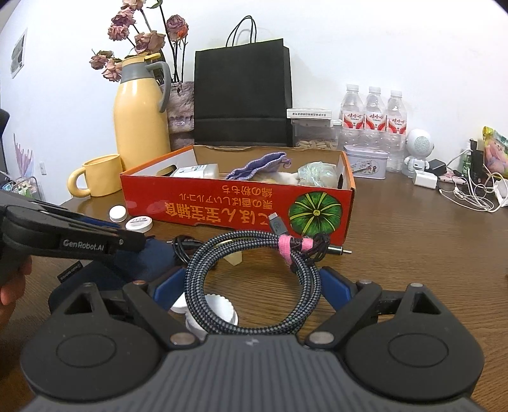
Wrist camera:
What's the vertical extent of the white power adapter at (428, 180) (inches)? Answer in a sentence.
Its top is 1.1 inches up.
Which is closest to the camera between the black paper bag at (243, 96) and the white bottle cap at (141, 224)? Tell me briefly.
the white bottle cap
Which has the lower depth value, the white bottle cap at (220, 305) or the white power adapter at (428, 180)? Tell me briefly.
The white bottle cap, it seems.
